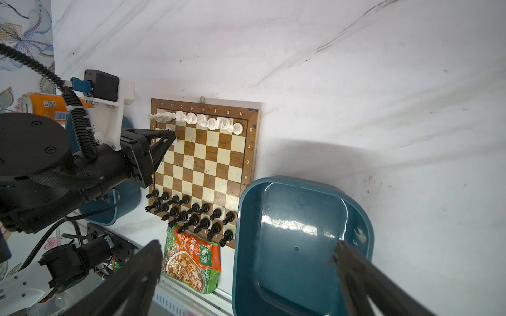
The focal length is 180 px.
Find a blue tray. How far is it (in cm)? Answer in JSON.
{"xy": [296, 216], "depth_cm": 28.7}
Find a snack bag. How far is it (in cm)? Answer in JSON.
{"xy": [192, 262], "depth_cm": 37.9}
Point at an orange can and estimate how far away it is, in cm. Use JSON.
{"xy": [48, 105], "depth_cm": 38.4}
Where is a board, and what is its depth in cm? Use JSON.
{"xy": [206, 169], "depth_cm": 33.1}
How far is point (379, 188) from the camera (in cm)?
24.0
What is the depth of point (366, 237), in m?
0.197
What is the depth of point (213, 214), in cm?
32.4
